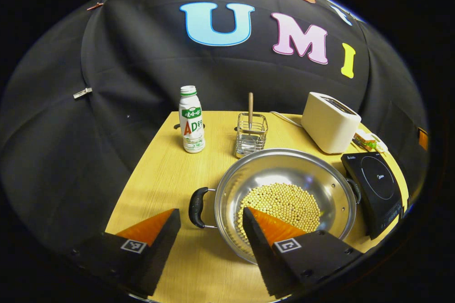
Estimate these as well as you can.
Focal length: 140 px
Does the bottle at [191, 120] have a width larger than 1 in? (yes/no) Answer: yes
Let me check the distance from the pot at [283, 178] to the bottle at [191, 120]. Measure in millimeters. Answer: 262 mm
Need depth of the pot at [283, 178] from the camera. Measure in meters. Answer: 0.291 m
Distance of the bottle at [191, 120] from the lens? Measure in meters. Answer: 0.334 m
